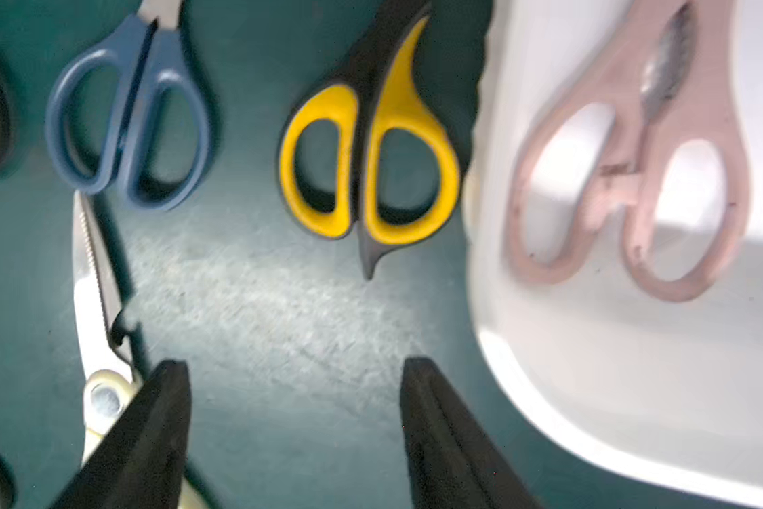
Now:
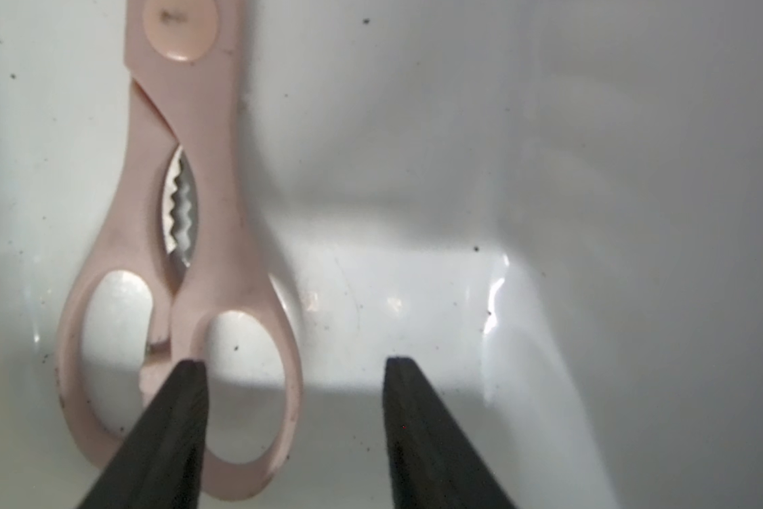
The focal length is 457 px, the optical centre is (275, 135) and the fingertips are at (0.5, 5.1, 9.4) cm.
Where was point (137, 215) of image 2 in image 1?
[639, 56]
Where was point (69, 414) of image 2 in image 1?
[513, 225]
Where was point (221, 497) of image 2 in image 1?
[660, 297]
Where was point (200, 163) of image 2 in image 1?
[709, 16]
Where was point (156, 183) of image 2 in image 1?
[660, 31]
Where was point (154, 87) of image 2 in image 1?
out of view
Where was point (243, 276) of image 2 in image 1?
[724, 108]
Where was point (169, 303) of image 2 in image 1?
[642, 129]
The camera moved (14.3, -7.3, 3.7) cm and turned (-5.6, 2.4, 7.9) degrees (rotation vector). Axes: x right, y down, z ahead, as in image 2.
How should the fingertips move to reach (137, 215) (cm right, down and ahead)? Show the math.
In image 1: (639, 56)
Lens distortion: small
Without the rotation = (639, 56) rotated by (5.6, -2.4, -7.9) degrees = (601, -36)
Disparity in x = 601 − 137 = 464 px
Pixels from centre = 601 − 275 = 326 px
Depth = (focal length × move right − pixels from centre × move ahead) / disparity = (457 × 14.3 − 326 × 3.7) / 464 = (6535.1 − 1206.2) / 464 = 5328.9 / 464 = 11.5 cm
Right of the camera = (x − centre x) × depth / focal length = (137 − 275) × 11.5 / 457 = -3.5 cm
Down from the camera = (y − centre y) × depth / focal length = (215 − 135) × 11.5 / 457 = 2.0 cm
Offset = (right, down, depth) − fingertips = (-3.5, 2.0, 11.5) − (0.5, 5.1, 9.4) = (-4.0, -3.1, 2.1) cm
Between the fingers? no
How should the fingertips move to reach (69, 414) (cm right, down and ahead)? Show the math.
In image 1: (513, 225)
Lens distortion: small
Without the rotation = (513, 225) rotated by (5.6, -2.4, -7.9) degrees = (494, 147)
Disparity in x = 494 − 69 = 425 px
Pixels from centre = 494 − 275 = 219 px
Depth = (focal length × move right − pixels from centre × move ahead) / disparity = (457 × 14.3 − 219 × 3.7) / 425 = (6535.1 − 810.3) / 425 = 5724.8 / 425 = 13.5 cm
Right of the camera ≈ -6.1 cm
Down from the camera ≈ 7.7 cm
Offset = (right, down, depth) − fingertips = (-6.1, 7.7, 13.5) − (0.5, 5.1, 9.4) = (-6.6, 2.6, 4.1) cm
Between the fingers? no
